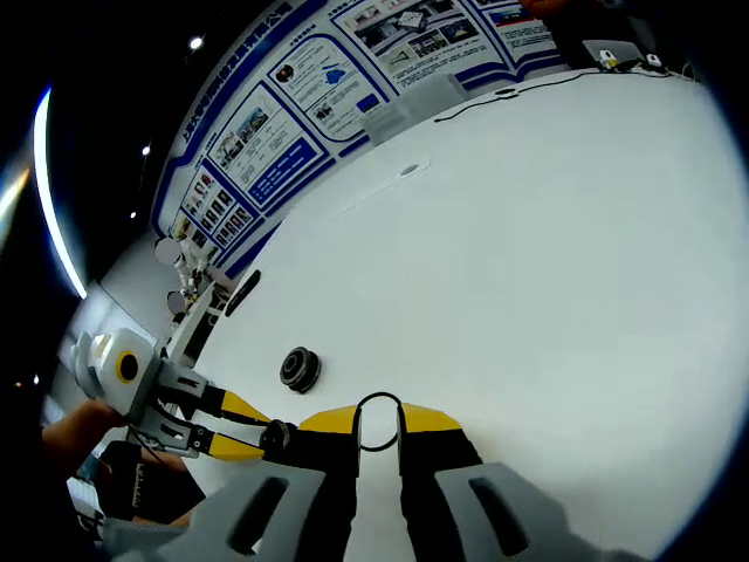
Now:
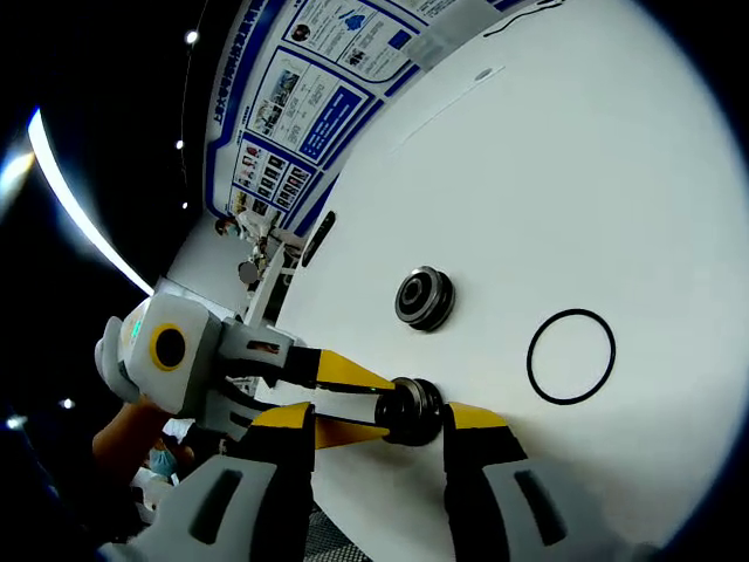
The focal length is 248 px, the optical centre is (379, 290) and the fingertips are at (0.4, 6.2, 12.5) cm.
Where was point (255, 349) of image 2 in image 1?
[182, 383]
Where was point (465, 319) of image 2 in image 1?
[323, 388]
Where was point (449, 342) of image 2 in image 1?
[310, 402]
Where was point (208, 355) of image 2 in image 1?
[150, 379]
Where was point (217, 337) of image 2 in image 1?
[157, 368]
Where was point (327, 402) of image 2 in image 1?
[226, 427]
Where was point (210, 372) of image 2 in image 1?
[149, 392]
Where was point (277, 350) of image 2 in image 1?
[197, 386]
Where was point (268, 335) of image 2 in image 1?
[191, 374]
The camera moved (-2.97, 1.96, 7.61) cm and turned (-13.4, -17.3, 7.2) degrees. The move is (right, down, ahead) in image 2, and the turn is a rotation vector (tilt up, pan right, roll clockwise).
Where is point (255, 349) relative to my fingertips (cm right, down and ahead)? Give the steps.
Same point in image 1: (182, 383)
Lens distortion: too large to triangulate
Depth by eye ≈ 14.8 cm
Right of the camera ≈ -8.2 cm
Down from the camera ≈ 4.0 cm
From the fingertips = (right, down, depth) - fingertips = (-8.2, 4.0, 14.8) - (0.4, 6.2, 12.5) = (-8.6, -2.2, 2.3) cm
Would the fingertips close on that exact spot? no
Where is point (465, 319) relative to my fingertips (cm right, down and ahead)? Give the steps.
Same point in image 1: (323, 388)
Lens distortion: too large to triangulate
Depth by eye ≈ 14.4 cm
Right of the camera ≈ 5.2 cm
Down from the camera ≈ 1.8 cm
From the fingertips = (right, down, depth) - fingertips = (5.2, 1.8, 14.4) - (0.4, 6.2, 12.5) = (4.8, -4.4, 1.9) cm
Would the fingertips close on that exact spot? no
